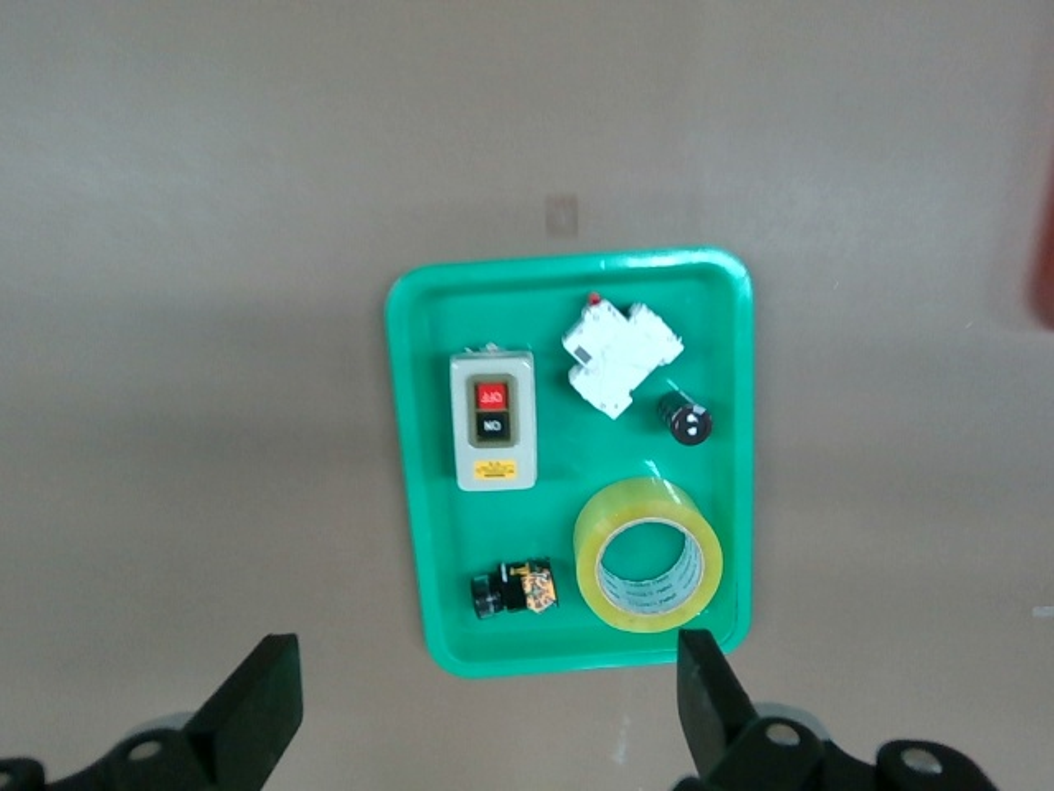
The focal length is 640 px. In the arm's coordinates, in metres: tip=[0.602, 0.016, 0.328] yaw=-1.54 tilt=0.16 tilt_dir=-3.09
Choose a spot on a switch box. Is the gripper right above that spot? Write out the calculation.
Switch box: at (491, 383)
Where the gripper would land: (515, 391)
Error right in the picture ≈ -0.017 m
Error up in the picture ≈ 0.007 m
Picture right, in the arm's axes = (cos(yaw), sin(yaw)) = (cos(-1.54), sin(-1.54)) = (0.031, -1.000)
Picture up, in the arm's axes = (-sin(yaw), cos(yaw)) = (1.000, 0.031)
Move = error right × picture right + error up × picture up = -0.017 × (0.031, -1.000) + 0.007 × (1.000, 0.031) = (0.006, 0.017) m
New position = tip + move = (0.602, 0.016) + (0.006, 0.017) = (0.608, 0.033) m
Length of the move = √(0.006² + 0.017²) = 0.018 m
Lined up (within 0.02 m)? 0.018 < 0.02, so yes
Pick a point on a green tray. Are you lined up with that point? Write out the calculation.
Green tray: at (448, 308)
Where the gripper would land: (515, 391)
Error right in the picture ≈ -0.049 m
Error up in the picture ≈ 0.054 m
Picture right, in the arm's axes = (cos(yaw), sin(yaw)) = (cos(-1.54), sin(-1.54)) = (0.031, -1.000)
Picture up, in the arm's axes = (-sin(yaw), cos(yaw)) = (1.000, 0.031)
Move = error right × picture right + error up × picture up = -0.049 × (0.031, -1.000) + 0.054 × (1.000, 0.031) = (0.052, 0.051) m
New position = tip + move = (0.602, 0.016) + (0.052, 0.051) = (0.654, 0.067) m
Length of the move = √(0.052² + 0.051²) = 0.073 m
Lined up (within 0.02 m)? 0.073 ≥ 0.02, so no
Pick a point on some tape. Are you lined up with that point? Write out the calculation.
Tape: at (661, 602)
Where the gripper would land: (515, 391)
Error right in the picture ≈ 0.109 m
Error up in the picture ≈ -0.176 m
Picture right, in the arm's axes = (cos(yaw), sin(yaw)) = (cos(-1.54), sin(-1.54)) = (0.031, -1.000)
Picture up, in the arm's axes = (-sin(yaw), cos(yaw)) = (1.000, 0.031)
Move = error right × picture right + error up × picture up = 0.109 × (0.031, -1.000) + (-0.176) × (1.000, 0.031) = (-0.173, -0.114) m
New position = tip + move = (0.602, 0.016) + (-0.173, -0.114) = (0.429, -0.098) m
Length of the move = √((-0.173)² + (-0.114)²) = 0.207 m
Lined up (within 0.02 m)? 0.207 ≥ 0.02, so no
